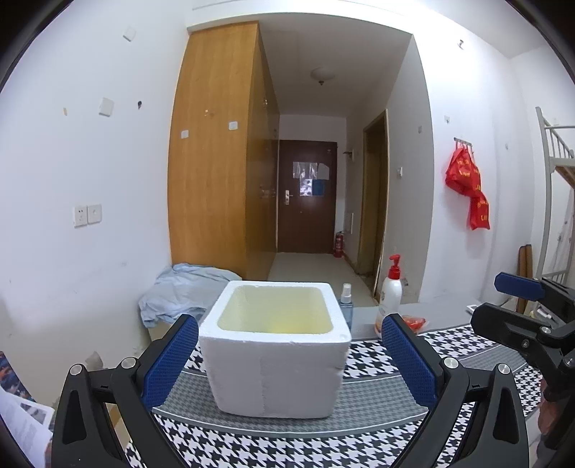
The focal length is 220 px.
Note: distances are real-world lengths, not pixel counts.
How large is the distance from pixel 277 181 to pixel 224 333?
149.63 inches

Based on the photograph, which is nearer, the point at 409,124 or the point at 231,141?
the point at 231,141

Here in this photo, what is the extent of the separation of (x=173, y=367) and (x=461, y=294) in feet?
6.576

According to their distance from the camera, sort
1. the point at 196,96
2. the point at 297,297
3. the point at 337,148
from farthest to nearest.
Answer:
the point at 337,148
the point at 196,96
the point at 297,297

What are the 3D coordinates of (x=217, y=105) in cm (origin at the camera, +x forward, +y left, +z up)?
(122.5, 48.9, 99.1)

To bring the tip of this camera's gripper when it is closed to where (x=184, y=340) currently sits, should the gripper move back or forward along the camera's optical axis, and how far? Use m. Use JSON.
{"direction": "back", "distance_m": 0.038}

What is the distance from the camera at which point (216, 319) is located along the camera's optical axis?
26.2 centimetres

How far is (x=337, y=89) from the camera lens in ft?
7.657

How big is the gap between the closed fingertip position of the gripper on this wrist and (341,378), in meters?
0.179

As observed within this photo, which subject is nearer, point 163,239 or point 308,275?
point 163,239

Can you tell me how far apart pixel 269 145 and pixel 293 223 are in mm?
1714

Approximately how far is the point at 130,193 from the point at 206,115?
0.736 m

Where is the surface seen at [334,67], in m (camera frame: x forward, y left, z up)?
(1.791, -0.498, 2.014)

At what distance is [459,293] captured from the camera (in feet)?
4.588

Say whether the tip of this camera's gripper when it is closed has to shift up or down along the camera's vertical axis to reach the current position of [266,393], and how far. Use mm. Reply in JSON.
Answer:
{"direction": "down", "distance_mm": 147}

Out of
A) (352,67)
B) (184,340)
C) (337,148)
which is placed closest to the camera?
(184,340)

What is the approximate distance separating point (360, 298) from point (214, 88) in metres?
2.409

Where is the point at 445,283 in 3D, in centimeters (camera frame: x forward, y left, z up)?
(138.2, -119.7, -25.6)

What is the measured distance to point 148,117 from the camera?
0.980 m

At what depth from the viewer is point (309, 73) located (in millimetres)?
2003

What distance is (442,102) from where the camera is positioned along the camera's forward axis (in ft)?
3.461

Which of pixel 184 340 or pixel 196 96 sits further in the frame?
pixel 196 96

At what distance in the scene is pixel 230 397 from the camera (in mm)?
244

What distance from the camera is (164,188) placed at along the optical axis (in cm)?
132.7

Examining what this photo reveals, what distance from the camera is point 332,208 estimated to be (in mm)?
3887

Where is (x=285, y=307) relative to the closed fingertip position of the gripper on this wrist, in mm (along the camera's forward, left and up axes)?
(247, 7, -66)

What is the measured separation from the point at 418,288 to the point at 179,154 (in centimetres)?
198.9
